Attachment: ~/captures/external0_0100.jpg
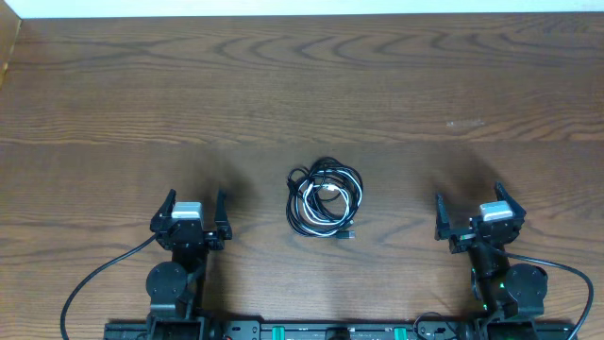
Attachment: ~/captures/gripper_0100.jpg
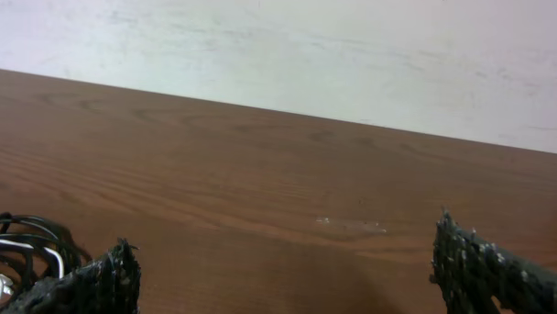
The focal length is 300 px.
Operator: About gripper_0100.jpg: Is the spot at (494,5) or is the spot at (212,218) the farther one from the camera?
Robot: spot at (494,5)
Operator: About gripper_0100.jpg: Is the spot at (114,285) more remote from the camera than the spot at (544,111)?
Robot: nope
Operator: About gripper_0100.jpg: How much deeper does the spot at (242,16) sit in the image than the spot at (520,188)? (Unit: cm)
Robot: 7.9
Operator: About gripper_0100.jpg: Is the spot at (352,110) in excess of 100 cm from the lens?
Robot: nope
